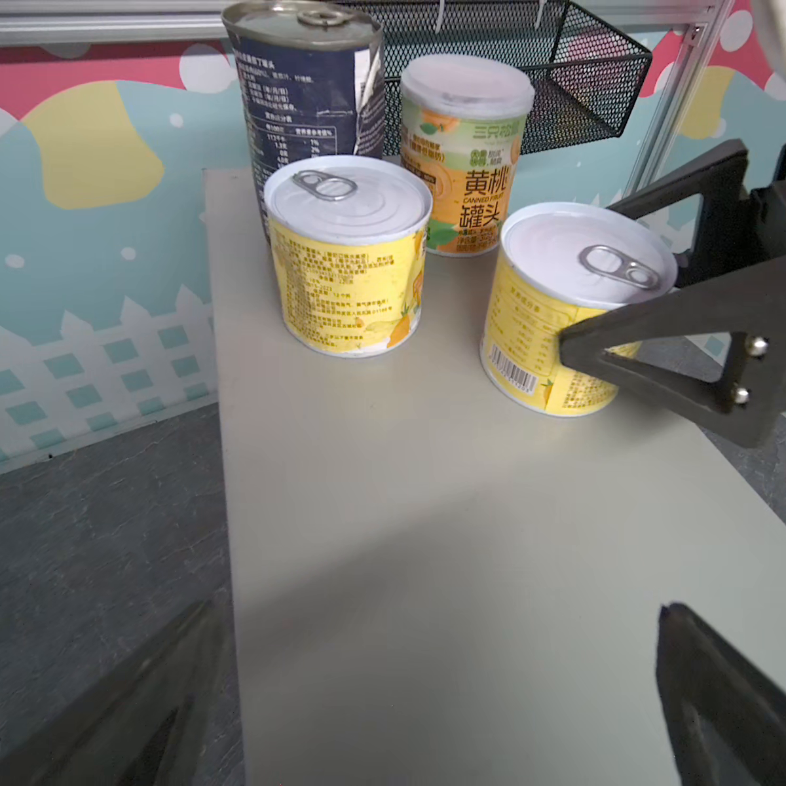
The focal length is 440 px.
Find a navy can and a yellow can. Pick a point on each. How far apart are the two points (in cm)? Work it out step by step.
Navy can: pixel (304, 47), depth ≈ 19.1 cm
Yellow can: pixel (583, 263), depth ≈ 18.4 cm
Gap in the image plane ≈ 14.9 cm
Depth gap = 19.1 − 18.4 = 0.7 cm
Distance = √(gap in the image plane² + depth gap²) = √(14.9² + 0.7²) = 14.9 cm
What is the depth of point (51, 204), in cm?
43.2
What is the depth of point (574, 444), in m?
0.199
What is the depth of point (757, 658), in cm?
14.8
